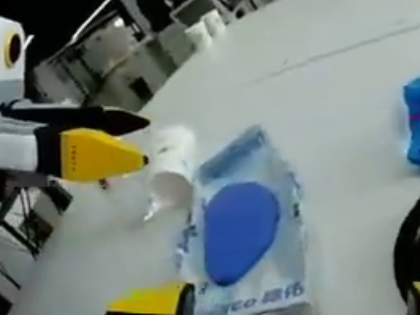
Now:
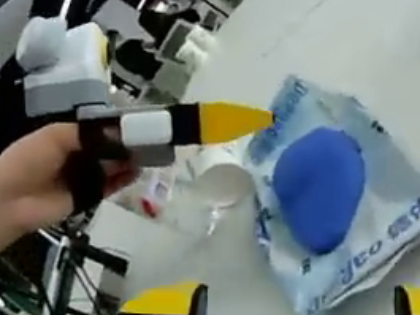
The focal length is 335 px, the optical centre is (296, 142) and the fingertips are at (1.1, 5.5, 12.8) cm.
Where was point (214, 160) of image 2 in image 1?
[167, 167]
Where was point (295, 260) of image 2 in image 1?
[197, 279]
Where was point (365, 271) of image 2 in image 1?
out of view
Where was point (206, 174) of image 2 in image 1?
[156, 176]
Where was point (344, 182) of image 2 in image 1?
[255, 238]
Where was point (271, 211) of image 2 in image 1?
[197, 230]
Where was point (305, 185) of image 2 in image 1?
[226, 224]
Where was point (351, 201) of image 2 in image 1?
[252, 256]
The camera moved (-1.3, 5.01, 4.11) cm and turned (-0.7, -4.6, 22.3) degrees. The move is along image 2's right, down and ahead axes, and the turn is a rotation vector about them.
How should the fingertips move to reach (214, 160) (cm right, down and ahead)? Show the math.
In image 1: (167, 167)
Lens distortion: too large to triangulate
Depth by eye ≈ 31.3 cm
Right of the camera = (x − centre x) × depth ÷ focal length = (214 − 296) × 31.3 ÷ 335 = -7.7 cm
Down from the camera = (y − centre y) × depth ÷ focal length = (160 − 142) × 31.3 ÷ 335 = 1.7 cm
Offset = (right, down, depth) − fingertips = (-7.7, 1.7, 31.3) − (1.1, 5.5, 12.8) = (-8.8, -3.8, 18.5) cm
Would the fingertips close on that exact spot? no
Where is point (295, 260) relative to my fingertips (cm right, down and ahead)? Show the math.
In image 1: (197, 279)
Lens distortion: too large to triangulate
Depth by eye ≈ 21.7 cm
Right of the camera ≈ -0.1 cm
Down from the camera ≈ 8.0 cm
Offset = (right, down, depth) − fingertips = (-0.1, 8.0, 21.7) − (1.1, 5.5, 12.8) = (-1.2, 2.5, 8.9) cm
Would the fingertips close on that exact spot? no
